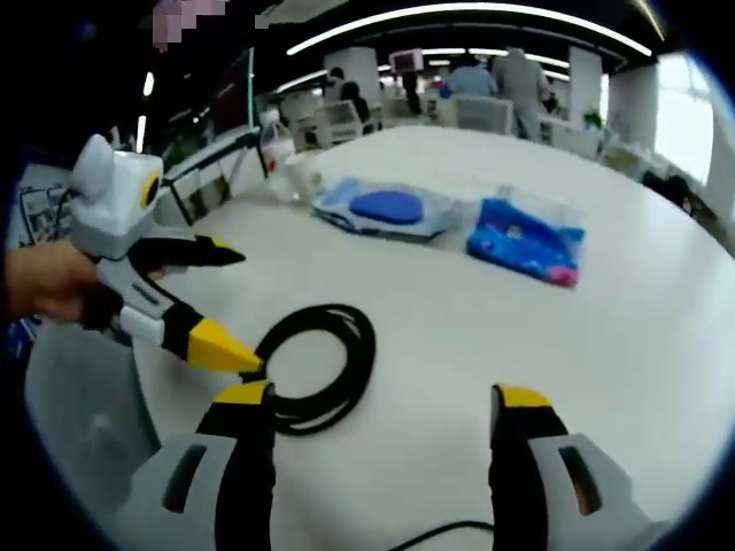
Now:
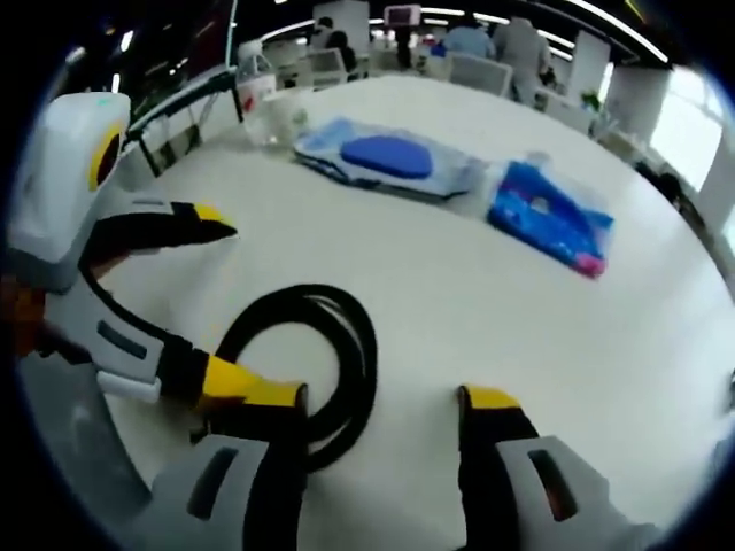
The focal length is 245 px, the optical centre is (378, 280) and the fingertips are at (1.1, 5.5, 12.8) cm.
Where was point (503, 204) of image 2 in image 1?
[480, 237]
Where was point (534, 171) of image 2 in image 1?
[503, 204]
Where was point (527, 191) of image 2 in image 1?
[501, 221]
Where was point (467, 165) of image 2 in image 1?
[451, 208]
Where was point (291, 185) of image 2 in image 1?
[310, 234]
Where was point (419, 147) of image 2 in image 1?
[413, 197]
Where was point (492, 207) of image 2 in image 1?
[468, 240]
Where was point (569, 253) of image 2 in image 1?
[540, 269]
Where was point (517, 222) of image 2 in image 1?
[491, 249]
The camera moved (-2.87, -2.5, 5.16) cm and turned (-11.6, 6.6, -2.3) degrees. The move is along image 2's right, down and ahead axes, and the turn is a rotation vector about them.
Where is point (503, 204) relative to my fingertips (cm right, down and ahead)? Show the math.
Same point in image 1: (480, 237)
Lens distortion: too large to triangulate
Depth ≈ 19.5 cm
Right of the camera ≈ 11.4 cm
Down from the camera ≈ -6.9 cm
From the fingertips = (right, down, depth) - fingertips = (11.4, -6.9, 19.5) - (1.1, 5.5, 12.8) = (10.3, -12.4, 6.7) cm
Would closing now pinch that exact spot? no
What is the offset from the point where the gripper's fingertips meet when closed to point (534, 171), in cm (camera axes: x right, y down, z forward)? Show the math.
Same point in image 1: (503, 204)
Lens distortion: too large to triangulate
Depth ≈ 17.9 cm
Right of the camera ≈ 14.7 cm
Down from the camera ≈ -10.3 cm
From the fingertips = (right, down, depth) - fingertips = (14.7, -10.3, 17.9) - (1.1, 5.5, 12.8) = (13.6, -15.8, 5.1) cm
Would closing now pinch that exact spot? no
